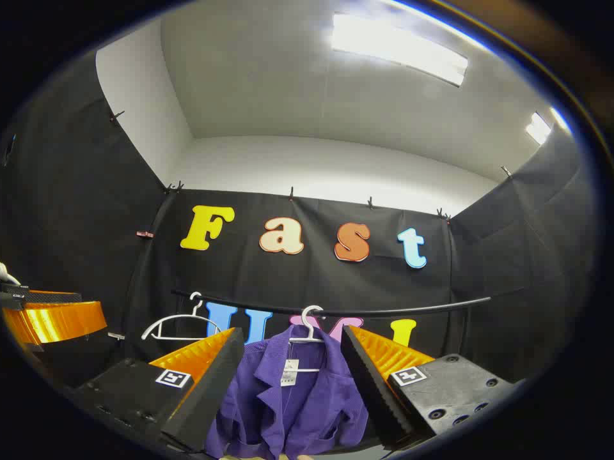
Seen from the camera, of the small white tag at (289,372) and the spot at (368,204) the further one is the spot at (368,204).
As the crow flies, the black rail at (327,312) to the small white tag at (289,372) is 18.2 cm.
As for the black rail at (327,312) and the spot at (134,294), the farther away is the spot at (134,294).
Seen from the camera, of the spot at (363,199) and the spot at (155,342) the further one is the spot at (363,199).
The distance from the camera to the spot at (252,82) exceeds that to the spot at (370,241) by 31.5 cm.
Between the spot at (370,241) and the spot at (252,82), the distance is 183.1 cm.
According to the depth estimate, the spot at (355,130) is 190.3 cm from the camera.
